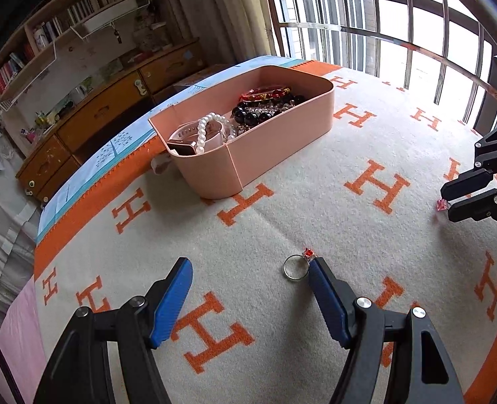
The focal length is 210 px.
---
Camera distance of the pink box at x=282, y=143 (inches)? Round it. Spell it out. Seven inches.
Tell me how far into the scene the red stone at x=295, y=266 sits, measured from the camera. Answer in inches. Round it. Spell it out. Five inches.
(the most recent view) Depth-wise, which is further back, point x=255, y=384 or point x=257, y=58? Point x=257, y=58.
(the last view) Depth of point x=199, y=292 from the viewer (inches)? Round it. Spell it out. Five inches.
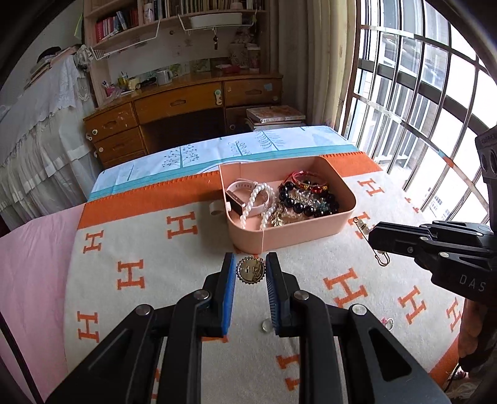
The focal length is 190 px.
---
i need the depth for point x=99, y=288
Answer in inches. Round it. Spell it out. Eight inches.
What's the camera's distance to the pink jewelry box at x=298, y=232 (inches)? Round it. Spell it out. Nine inches.
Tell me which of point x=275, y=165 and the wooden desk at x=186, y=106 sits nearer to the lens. Point x=275, y=165.
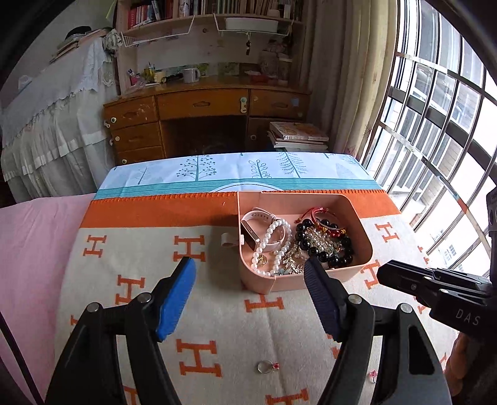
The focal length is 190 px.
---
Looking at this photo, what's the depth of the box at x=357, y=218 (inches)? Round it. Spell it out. Ten inches.
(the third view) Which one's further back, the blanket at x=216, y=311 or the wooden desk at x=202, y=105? The wooden desk.
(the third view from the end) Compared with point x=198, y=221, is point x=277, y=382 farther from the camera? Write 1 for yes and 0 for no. 0
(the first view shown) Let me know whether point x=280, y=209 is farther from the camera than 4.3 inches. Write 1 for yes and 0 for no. 1
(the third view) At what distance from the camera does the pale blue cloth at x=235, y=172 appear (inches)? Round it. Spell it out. Fifteen inches.
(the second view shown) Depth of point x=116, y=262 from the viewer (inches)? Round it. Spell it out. Nine inches.
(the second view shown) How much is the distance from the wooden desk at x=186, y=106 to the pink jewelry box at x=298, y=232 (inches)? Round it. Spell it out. Thirty-eight inches.
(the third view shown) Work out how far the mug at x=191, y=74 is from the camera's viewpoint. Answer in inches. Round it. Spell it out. Thirty-three inches.
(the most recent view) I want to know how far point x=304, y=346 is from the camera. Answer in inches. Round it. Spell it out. Seven inches.
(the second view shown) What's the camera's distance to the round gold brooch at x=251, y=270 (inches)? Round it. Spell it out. Five inches.
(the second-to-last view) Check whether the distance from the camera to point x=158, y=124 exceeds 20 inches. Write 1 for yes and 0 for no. 1
